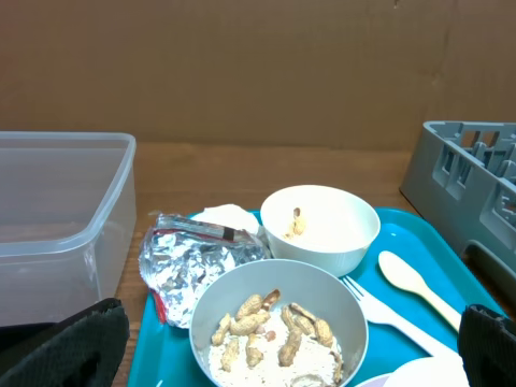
Does the right side of the frame lie nearer to the teal tray @ x=166, y=364 than the left side does?
Answer: No.
To extend this photo's scene beyond the foil wrapper, continuing away from the gripper, should I add canvas on the right or left edge?
Answer: Left.
